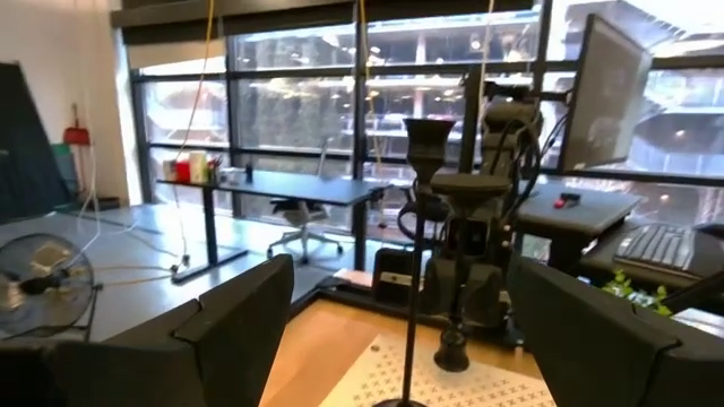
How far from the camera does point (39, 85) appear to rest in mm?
3828

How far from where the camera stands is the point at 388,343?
39.6cm

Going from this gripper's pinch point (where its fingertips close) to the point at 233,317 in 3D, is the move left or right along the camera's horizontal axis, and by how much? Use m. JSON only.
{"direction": "left", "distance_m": 0.035}

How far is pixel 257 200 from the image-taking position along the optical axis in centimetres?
402.7

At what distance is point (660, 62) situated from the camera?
2.655m

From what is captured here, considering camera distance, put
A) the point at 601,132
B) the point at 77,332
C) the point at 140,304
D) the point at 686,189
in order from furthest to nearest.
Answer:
the point at 686,189, the point at 140,304, the point at 77,332, the point at 601,132

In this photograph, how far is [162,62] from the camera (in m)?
4.083

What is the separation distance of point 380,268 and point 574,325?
34.6 cm

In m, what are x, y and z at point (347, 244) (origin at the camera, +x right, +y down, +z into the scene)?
(-0.176, 0.375, 3.642)

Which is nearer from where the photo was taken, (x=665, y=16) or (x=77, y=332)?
(x=77, y=332)

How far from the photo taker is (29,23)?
368.7 cm

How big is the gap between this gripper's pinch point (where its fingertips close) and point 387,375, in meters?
0.274

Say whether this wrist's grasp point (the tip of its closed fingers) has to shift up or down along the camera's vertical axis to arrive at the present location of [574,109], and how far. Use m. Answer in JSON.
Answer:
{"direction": "up", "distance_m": 0.254}

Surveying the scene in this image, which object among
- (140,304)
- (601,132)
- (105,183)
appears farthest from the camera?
(105,183)

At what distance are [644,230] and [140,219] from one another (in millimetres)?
4604

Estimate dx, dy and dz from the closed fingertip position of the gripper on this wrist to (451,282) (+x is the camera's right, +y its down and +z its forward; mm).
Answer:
(76, 56, 254)

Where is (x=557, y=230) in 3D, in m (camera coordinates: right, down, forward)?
(0.497, 0.060, 0.945)

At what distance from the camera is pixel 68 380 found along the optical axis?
36mm

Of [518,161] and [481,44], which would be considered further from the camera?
[481,44]

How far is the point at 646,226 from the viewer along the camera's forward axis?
1.132m

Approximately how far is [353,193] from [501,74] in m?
1.758

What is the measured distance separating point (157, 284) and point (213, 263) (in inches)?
18.60

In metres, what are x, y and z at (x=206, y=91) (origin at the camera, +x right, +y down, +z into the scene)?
(-1.784, -1.301, 4.082)

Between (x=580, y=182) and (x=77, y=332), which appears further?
(x=580, y=182)

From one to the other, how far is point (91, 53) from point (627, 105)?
511.4 centimetres

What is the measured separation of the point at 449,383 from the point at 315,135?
11.663 ft

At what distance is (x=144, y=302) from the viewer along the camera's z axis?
2.423 metres
